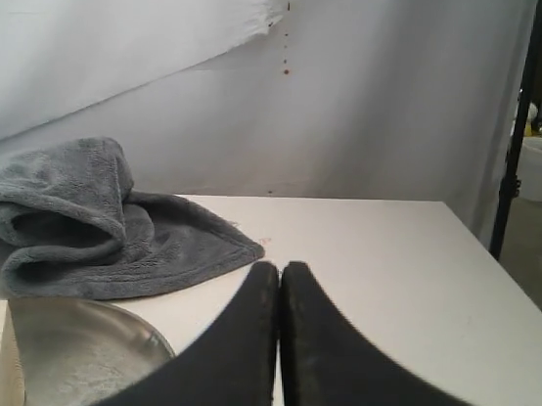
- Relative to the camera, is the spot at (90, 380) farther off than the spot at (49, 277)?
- no
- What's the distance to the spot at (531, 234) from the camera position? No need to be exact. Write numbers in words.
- two thousand three hundred ninety-nine millimetres
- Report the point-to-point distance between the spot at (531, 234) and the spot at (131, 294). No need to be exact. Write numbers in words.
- two thousand four hundred six millimetres
